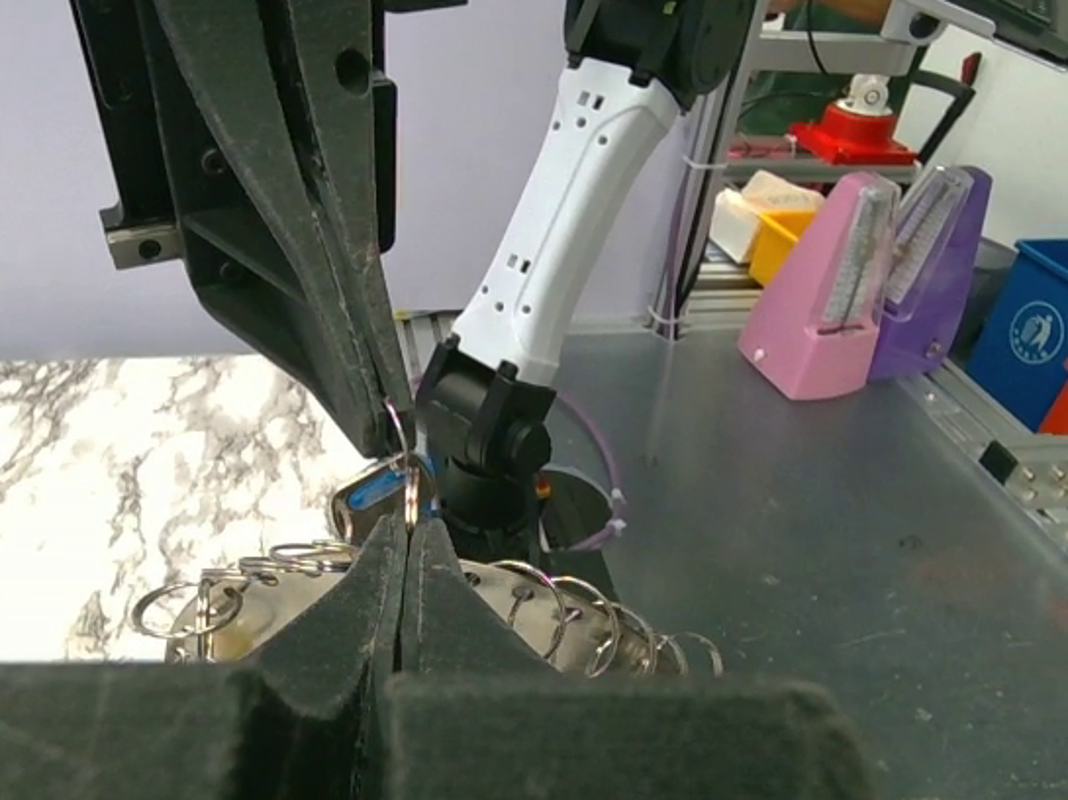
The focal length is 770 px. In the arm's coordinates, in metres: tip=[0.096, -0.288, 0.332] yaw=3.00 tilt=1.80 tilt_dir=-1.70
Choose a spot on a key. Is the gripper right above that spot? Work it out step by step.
Key: pixel (373, 495)
Where the gripper would land: below the picture
Gap right in the picture ≈ -0.010 m
Gap up in the picture ≈ 0.021 m
Picture right, in the arm's axes = (cos(yaw), sin(yaw)) = (cos(3.00), sin(3.00)) = (-0.990, 0.141)
Picture up, in the arm's axes = (-sin(yaw), cos(yaw)) = (-0.141, -0.990)
Move = gap right × picture right + gap up × picture up = -0.010 × (-0.990, 0.141) + 0.021 × (-0.141, -0.990) = (0.007, -0.022) m
Goal = tip + move = (0.096, -0.288) + (0.007, -0.022) = (0.103, -0.310) m
Distance to move = √(0.007² + (-0.022)²) = 0.023 m
Lined up (within 0.02 m)? 0.023 ≥ 0.02, so no
